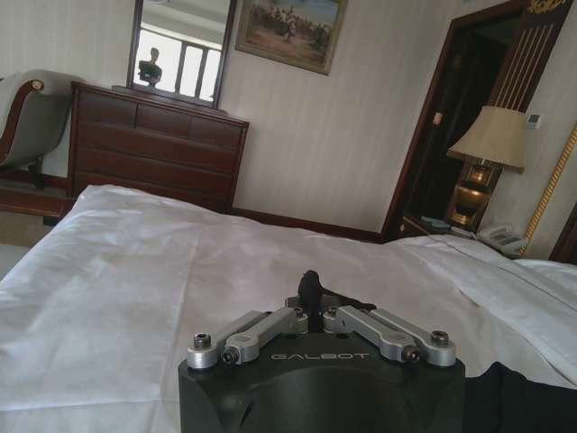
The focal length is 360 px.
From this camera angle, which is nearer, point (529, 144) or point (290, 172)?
point (529, 144)

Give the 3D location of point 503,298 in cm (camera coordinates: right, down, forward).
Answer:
(60.5, 21.9, 100.4)

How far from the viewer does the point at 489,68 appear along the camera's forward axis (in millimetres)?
3007

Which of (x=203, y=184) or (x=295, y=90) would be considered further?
(x=295, y=90)

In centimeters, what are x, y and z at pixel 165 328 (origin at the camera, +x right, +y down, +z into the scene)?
(-20.1, 17.2, 56.8)

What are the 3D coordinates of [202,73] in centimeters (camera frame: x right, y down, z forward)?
(-69.7, -116.8, 279.9)

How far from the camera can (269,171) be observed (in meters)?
3.203

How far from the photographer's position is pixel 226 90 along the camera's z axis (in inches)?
114.66

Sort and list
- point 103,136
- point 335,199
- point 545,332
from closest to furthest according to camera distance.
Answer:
1. point 545,332
2. point 103,136
3. point 335,199

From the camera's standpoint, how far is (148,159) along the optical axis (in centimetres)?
249.8

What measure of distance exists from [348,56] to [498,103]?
4.159ft

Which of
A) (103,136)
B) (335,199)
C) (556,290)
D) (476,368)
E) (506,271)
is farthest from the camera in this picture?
(335,199)

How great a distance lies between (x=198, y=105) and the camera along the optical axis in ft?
9.267

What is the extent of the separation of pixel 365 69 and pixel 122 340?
3093 millimetres

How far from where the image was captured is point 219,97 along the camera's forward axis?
2.869m

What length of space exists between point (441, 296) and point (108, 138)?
90.66 inches

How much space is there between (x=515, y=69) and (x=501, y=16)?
1.796ft

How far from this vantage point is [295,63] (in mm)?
2940

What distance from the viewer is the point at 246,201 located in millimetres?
3251

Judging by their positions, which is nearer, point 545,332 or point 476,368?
point 476,368

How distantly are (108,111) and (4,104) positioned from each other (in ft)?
1.780

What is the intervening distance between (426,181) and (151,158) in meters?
2.418

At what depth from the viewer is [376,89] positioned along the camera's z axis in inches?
124.17
